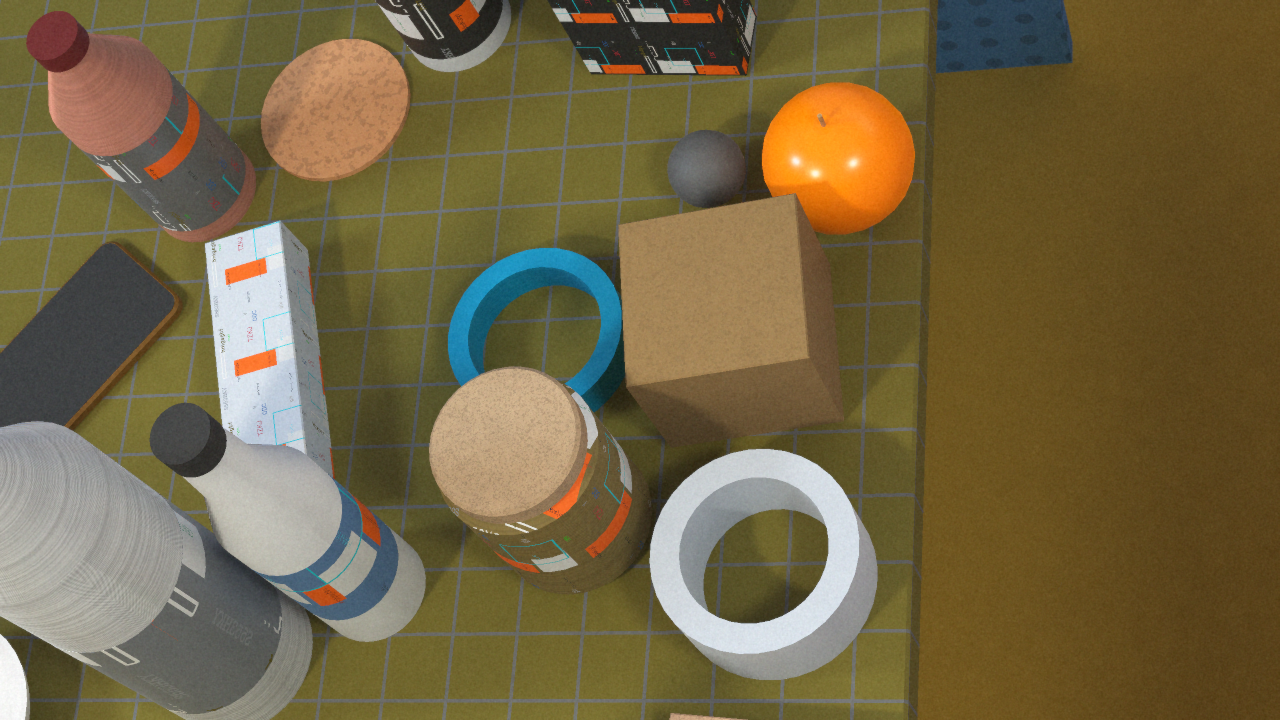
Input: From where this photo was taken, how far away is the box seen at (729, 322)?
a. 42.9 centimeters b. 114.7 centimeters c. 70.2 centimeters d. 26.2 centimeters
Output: b. 114.7 centimeters
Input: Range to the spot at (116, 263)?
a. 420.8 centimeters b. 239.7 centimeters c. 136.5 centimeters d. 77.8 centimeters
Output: c. 136.5 centimeters
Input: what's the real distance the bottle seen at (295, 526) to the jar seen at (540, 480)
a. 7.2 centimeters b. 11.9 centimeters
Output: b. 11.9 centimeters
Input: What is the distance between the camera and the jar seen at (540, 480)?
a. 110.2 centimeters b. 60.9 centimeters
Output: a. 110.2 centimeters
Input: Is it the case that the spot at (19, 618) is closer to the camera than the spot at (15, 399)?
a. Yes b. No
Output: a. Yes
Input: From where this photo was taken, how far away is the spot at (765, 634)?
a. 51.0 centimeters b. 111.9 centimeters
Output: b. 111.9 centimeters
